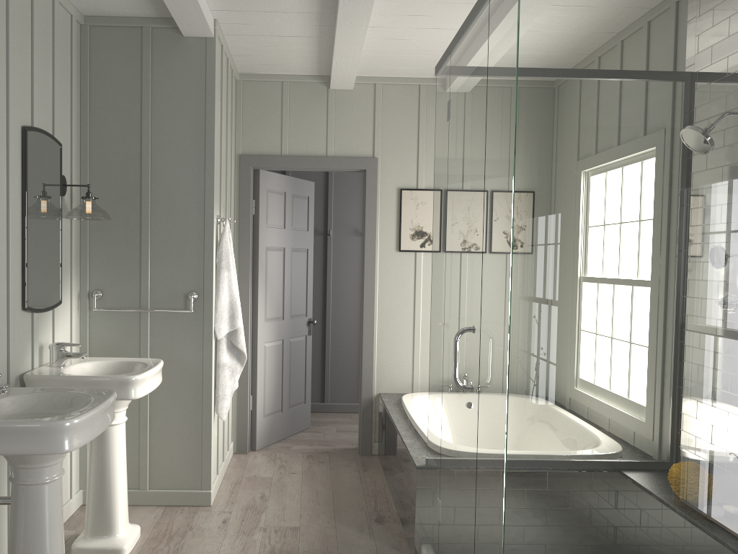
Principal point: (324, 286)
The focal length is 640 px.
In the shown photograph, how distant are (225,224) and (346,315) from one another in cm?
245

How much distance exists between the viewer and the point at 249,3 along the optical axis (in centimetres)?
336

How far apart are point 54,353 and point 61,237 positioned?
0.61 metres

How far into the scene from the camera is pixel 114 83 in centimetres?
360

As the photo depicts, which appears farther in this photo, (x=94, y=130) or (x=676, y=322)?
(x=94, y=130)

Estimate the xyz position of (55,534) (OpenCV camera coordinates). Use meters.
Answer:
(-0.98, 0.90, 2.32)

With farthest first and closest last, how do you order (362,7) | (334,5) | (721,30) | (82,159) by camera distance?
1. (82,159)
2. (334,5)
3. (362,7)
4. (721,30)

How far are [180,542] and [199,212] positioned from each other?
5.80ft

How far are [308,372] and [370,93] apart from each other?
2.32 m

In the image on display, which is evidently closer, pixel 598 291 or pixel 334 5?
pixel 598 291

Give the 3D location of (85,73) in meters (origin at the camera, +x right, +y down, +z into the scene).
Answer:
(-1.34, -1.20, 3.58)

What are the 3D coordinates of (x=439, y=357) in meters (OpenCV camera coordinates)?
(0.51, 0.31, 2.82)

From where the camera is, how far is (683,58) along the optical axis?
1.81 meters

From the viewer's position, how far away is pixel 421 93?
465 cm

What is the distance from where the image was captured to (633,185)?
1821 millimetres

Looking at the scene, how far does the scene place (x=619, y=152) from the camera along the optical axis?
182 centimetres

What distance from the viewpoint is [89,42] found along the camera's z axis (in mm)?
3590

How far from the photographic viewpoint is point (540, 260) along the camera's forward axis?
1.83 meters

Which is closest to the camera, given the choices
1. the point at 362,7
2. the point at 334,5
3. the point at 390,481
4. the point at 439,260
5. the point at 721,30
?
the point at 721,30

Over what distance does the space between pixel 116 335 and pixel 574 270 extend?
8.76 ft

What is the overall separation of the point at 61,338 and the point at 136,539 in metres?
1.11

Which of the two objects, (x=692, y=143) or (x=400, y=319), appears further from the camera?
(x=400, y=319)

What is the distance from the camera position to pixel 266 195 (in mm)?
4775
